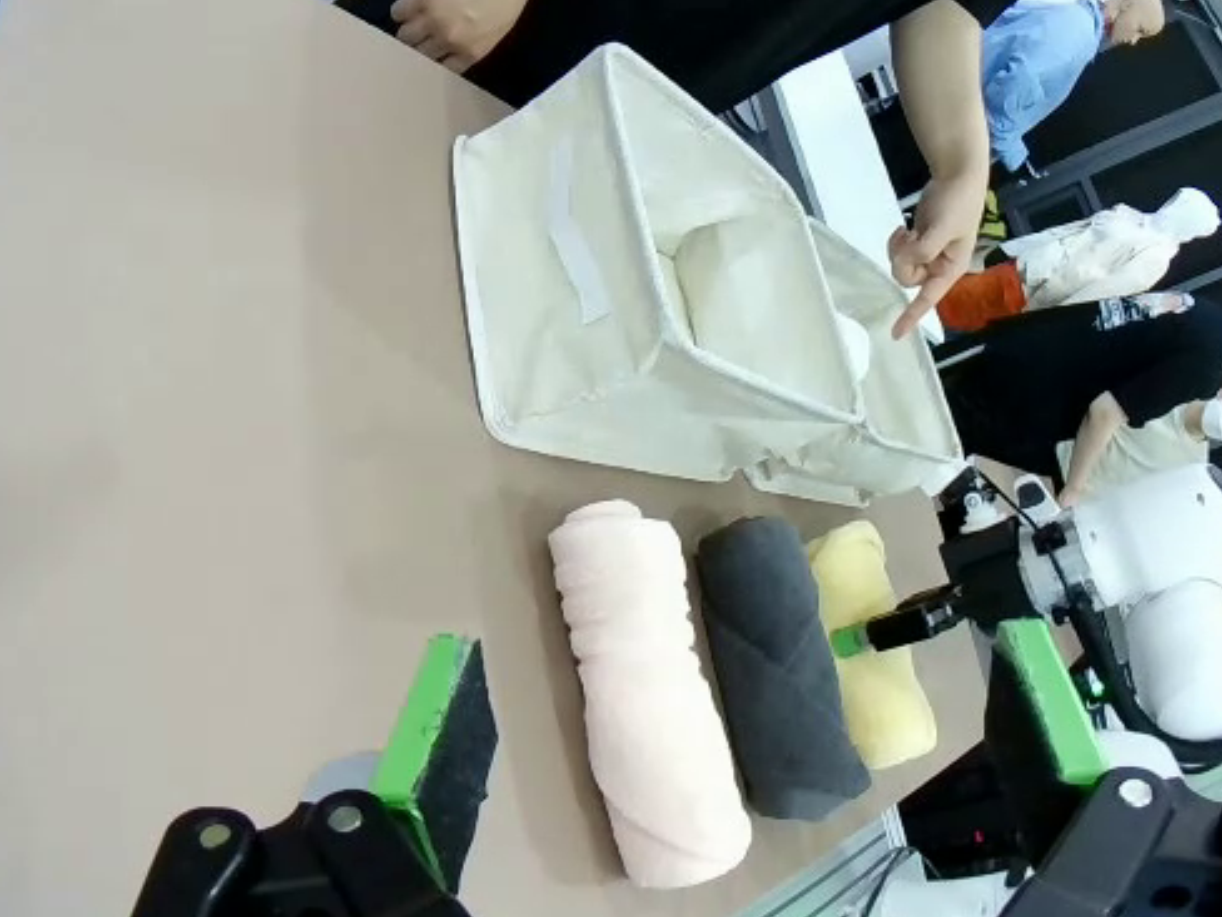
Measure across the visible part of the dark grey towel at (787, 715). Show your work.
True size ≈ 20.9 cm
Opposite edges: (734, 524), (816, 819)
Size in pixels = √((816 − 734)² + (819 − 524)²) = 306 px
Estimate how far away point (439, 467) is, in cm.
46.4
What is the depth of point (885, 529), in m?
1.005
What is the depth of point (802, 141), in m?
1.364
